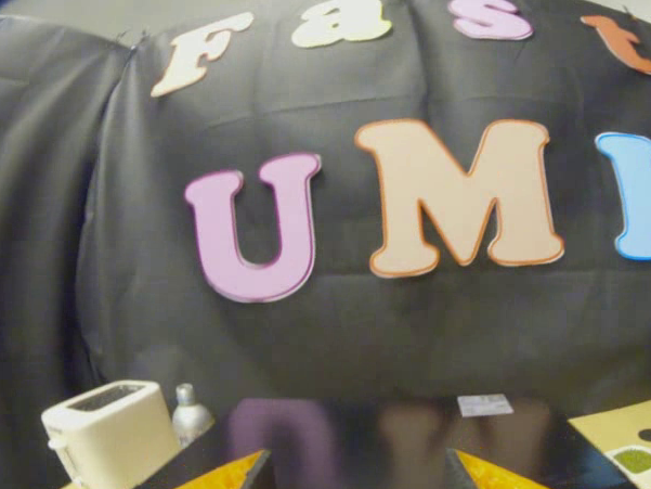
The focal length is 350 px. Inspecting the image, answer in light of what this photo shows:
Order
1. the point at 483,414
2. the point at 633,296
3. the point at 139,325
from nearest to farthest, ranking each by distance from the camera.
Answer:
the point at 483,414 → the point at 633,296 → the point at 139,325

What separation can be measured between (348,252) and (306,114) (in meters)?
0.343

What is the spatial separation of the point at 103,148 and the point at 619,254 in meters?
1.236

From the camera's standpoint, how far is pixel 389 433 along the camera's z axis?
0.796ft

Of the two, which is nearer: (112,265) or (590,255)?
(590,255)

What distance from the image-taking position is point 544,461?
6.26 inches

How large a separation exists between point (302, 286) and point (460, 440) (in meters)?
0.472

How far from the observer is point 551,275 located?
54.5 cm

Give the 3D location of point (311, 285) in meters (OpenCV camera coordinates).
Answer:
(-0.026, 0.086, 0.651)

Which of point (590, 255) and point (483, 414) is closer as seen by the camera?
point (483, 414)

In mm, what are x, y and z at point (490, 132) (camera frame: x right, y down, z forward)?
(298, -260, 599)

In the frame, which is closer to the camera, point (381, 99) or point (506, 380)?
point (506, 380)

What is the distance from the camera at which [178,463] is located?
0.197 metres

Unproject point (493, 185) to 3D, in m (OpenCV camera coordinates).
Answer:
(0.295, -0.134, 0.587)

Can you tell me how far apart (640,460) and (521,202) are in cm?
54.5

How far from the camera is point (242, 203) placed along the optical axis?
708 millimetres

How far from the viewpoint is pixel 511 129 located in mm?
591

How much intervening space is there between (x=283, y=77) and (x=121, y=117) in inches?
19.10

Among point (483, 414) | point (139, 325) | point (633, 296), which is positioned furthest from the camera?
point (139, 325)

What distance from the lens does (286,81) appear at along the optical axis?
0.718 meters

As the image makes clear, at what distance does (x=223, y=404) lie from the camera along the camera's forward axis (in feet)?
2.207

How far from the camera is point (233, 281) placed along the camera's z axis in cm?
69.3

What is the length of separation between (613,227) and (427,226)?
38.0 cm
